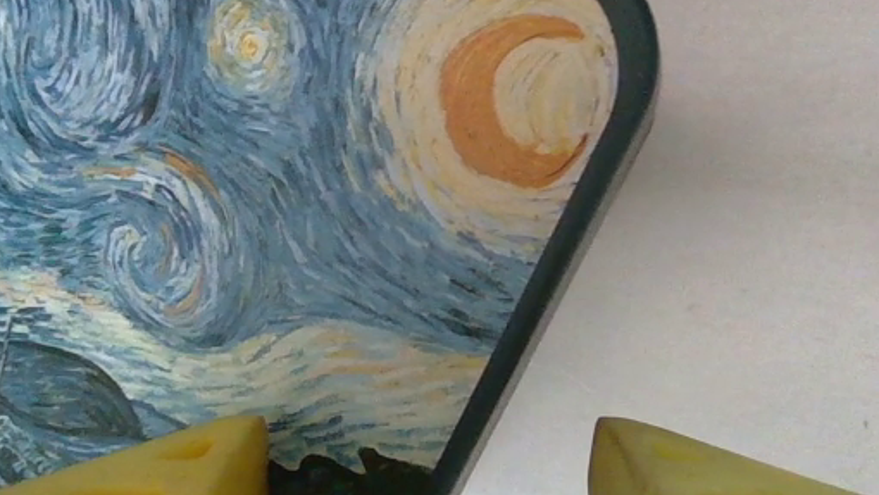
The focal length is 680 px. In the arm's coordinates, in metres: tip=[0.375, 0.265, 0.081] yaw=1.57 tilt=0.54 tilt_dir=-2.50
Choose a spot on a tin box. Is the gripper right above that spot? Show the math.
Tin box: pixel (223, 125)
Going straight down, the gripper lands at: (433, 450)
Gap right in the picture ≈ -0.027 m
Gap up in the picture ≈ 0.045 m
Picture right, in the arm's axes = (cos(yaw), sin(yaw)) = (cos(1.57), sin(1.57)) = (0.001, 1.000)
Picture up, in the arm's axes = (-sin(yaw), cos(yaw)) = (-1.000, 0.001)
Move = gap right * picture right + gap up * picture up = -0.027 * (0.001, 1.000) + 0.045 * (-1.000, 0.001) = (-0.045, -0.027) m
New position = tip + move = (0.375, 0.265) + (-0.045, -0.027) = (0.330, 0.238) m
Length of the move = sqrt((-0.045)^2 + (-0.027)^2) = 0.052 m
Lined up (within 0.02 m)? 0.052 >= 0.02, so no
